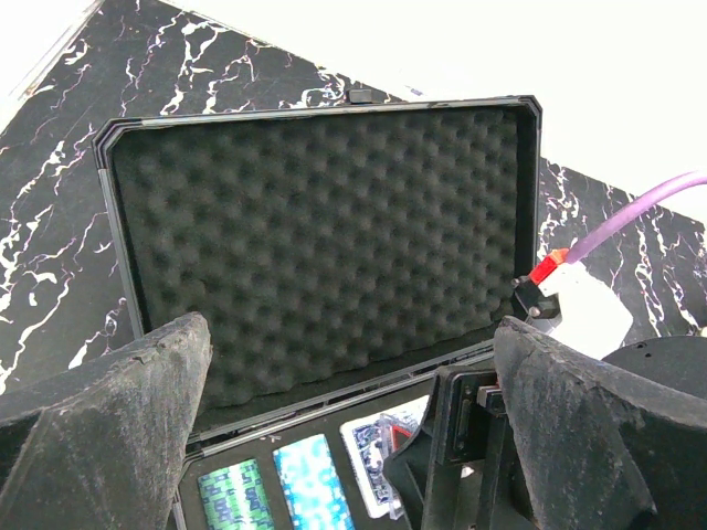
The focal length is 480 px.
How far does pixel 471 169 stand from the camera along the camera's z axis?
15.74 inches

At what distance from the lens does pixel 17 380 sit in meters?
0.349

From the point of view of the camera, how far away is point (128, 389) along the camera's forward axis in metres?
0.097

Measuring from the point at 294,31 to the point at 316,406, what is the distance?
458 mm

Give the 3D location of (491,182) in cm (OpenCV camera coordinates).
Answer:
(11.9, -7.1, 41.2)

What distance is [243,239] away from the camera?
0.326 m

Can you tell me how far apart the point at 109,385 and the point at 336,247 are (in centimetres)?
27.4

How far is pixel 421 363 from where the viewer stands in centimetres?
39.0

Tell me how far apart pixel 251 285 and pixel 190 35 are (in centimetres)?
36.7

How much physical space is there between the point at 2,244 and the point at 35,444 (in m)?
0.400

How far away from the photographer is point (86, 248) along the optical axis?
406mm

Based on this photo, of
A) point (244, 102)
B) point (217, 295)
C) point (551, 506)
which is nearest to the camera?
point (551, 506)

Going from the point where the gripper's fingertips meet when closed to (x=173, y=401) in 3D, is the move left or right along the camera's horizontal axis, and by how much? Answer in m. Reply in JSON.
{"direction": "left", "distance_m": 0.044}

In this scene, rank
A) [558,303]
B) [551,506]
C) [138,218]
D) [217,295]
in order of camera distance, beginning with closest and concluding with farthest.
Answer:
[551,506] → [558,303] → [138,218] → [217,295]

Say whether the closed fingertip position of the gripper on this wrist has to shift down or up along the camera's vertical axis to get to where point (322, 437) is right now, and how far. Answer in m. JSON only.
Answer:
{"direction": "down", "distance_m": 0.103}

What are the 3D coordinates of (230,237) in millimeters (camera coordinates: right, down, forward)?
(-82, -18, 321)

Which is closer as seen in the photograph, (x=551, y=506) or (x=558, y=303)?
(x=551, y=506)

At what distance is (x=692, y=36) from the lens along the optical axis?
500 mm

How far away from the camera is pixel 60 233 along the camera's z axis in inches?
15.95

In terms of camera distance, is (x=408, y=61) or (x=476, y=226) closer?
(x=476, y=226)

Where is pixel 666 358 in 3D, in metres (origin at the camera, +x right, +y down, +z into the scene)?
(0.108, 0.032, 0.162)

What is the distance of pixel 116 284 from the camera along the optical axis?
1.315 feet

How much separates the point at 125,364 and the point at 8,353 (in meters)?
0.334

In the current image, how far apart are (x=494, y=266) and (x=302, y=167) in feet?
0.670

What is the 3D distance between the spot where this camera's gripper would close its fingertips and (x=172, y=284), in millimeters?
200

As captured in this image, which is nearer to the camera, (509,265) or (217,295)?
(217,295)

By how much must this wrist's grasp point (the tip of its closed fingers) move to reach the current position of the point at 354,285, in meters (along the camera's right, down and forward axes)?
(0.001, -0.003, 0.223)
